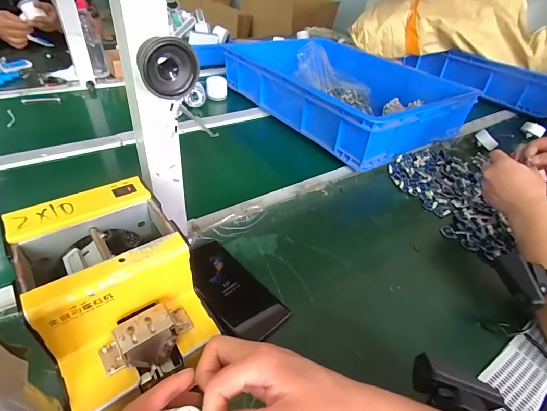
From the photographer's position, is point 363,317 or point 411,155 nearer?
point 363,317

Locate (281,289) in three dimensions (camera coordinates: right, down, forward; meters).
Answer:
(0.011, 0.114, 0.425)

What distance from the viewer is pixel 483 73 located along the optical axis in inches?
41.99

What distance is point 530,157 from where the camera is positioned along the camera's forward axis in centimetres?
56.7

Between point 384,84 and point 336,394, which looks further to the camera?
point 384,84

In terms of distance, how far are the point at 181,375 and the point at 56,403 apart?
3.42 inches

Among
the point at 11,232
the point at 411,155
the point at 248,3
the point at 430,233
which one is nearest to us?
the point at 11,232

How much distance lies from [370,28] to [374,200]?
0.837m

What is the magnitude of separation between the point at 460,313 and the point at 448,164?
1.254ft

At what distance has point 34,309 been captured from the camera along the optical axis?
219mm

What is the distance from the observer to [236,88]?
37.40 inches

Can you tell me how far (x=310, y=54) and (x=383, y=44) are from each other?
16.40 inches

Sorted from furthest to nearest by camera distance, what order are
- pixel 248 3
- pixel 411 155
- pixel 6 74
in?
pixel 248 3
pixel 6 74
pixel 411 155

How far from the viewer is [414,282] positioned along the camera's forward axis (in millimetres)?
452

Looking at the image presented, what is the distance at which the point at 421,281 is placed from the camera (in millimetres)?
455

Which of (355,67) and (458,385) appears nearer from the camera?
(458,385)

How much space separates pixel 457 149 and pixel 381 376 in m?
0.650

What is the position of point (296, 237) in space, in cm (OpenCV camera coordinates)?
(3.6, 5.1, 50.2)

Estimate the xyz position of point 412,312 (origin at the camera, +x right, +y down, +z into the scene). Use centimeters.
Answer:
(18.8, 14.5, 42.2)

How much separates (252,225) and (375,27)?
99.8cm

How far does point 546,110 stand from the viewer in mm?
974

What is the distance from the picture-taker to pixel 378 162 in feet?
2.189

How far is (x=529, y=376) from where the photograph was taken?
14.35 inches
